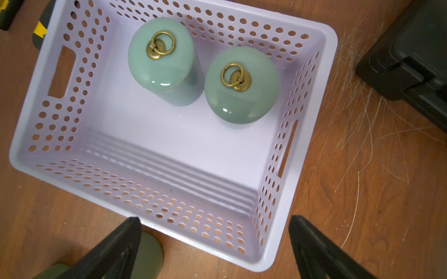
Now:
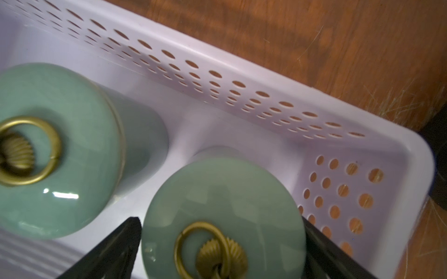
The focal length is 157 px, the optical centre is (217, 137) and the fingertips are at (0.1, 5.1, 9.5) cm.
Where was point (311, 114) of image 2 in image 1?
[280, 29]
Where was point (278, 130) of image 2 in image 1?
[271, 62]
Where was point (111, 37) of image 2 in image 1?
[179, 11]
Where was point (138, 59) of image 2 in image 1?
[189, 25]
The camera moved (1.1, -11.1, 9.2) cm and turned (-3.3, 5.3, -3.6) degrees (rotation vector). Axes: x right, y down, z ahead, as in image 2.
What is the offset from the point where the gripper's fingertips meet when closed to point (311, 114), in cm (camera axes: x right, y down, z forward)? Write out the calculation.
In image 1: (280, 29)
Lens distortion: small, but non-square pixels can throw off triangulation
Depth ≈ 9.2 cm
Right of the camera = (x - centre x) * depth / focal length = (311 - 217) * 9.2 / 157 = 5.5 cm
Down from the camera = (y - centre y) * depth / focal length = (114 - 137) * 9.2 / 157 = -1.3 cm
From the fingertips = (right, down, depth) - fingertips = (5.5, -1.3, 9.2) - (0.1, 5.1, 9.5) = (5.4, -6.4, -0.3) cm
Is that point where the fingertips would close? no
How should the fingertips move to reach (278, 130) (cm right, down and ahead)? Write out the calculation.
In image 1: (271, 62)
Lens distortion: small, but non-square pixels can throw off triangulation
Depth ≈ 14.5 cm
Right of the camera = (x - centre x) * depth / focal length = (278 - 217) * 14.5 / 157 = 5.6 cm
Down from the camera = (y - centre y) * depth / focal length = (130 - 137) * 14.5 / 157 = -0.6 cm
From the fingertips = (right, down, depth) - fingertips = (5.6, -0.6, 14.5) - (0.1, 5.1, 9.5) = (5.5, -5.7, 5.0) cm
Is that point where the fingertips would close? no
